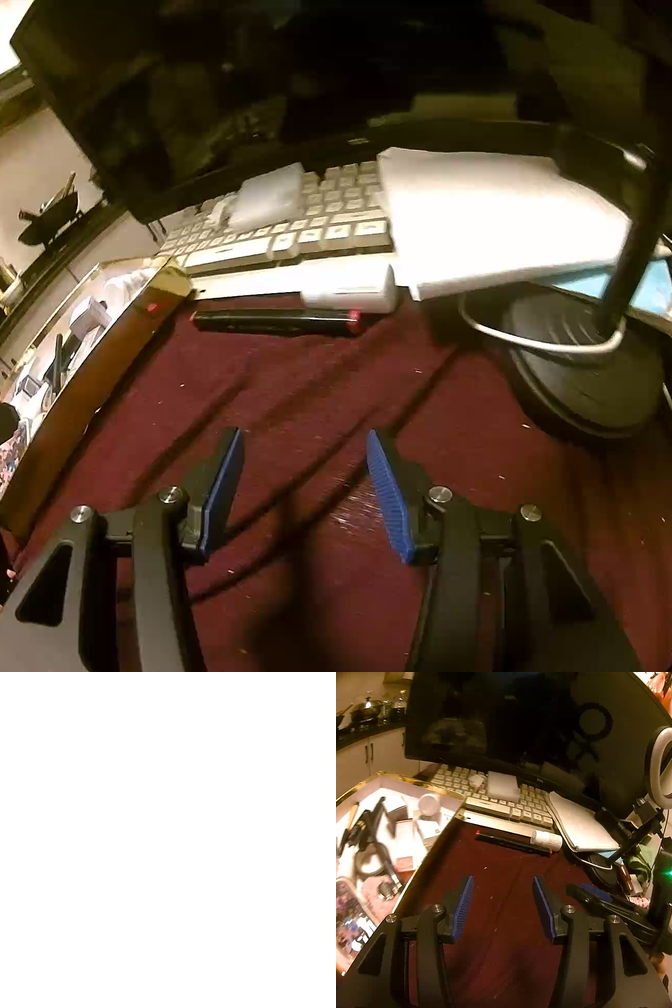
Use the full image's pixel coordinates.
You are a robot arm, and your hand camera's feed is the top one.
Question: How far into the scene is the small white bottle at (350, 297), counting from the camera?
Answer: 8 inches

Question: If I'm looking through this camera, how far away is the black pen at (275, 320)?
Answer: 8 inches

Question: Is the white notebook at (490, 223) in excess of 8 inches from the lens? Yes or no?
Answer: No

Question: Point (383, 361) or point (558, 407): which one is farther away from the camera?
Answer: Point (383, 361)

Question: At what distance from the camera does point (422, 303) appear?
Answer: 8 inches

